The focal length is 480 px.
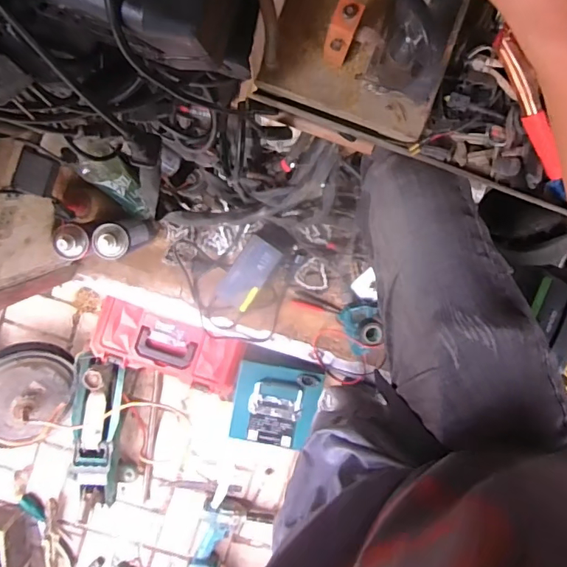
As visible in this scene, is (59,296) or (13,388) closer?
(13,388)

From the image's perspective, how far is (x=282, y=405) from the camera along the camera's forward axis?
1.033 m

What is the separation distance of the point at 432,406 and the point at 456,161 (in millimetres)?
235

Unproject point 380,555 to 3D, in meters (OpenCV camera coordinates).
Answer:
(0.062, 0.166, 0.323)

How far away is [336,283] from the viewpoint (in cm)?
99.6

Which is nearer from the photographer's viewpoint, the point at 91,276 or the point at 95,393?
the point at 91,276

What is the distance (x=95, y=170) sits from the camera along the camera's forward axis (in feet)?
2.628

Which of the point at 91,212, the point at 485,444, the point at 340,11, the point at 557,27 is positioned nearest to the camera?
the point at 557,27

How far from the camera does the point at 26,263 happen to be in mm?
824

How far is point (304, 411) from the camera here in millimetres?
1022

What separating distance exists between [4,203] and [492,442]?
63.6 cm

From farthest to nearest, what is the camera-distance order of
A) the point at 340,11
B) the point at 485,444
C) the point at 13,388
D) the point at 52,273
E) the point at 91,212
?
1. the point at 13,388
2. the point at 52,273
3. the point at 91,212
4. the point at 485,444
5. the point at 340,11

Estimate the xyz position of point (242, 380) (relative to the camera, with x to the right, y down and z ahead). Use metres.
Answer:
(-0.079, 0.189, 1.019)

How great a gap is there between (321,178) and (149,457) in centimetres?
100.1

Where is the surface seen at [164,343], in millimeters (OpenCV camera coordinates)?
(-277, 133, 1189)

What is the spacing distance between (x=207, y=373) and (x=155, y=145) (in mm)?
909

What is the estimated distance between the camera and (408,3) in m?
0.339

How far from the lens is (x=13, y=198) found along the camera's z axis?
647 millimetres

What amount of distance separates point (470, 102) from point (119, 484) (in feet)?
4.480

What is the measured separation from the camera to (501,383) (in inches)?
16.94

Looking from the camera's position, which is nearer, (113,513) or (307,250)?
(307,250)

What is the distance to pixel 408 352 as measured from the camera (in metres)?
0.497

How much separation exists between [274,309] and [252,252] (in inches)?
6.56
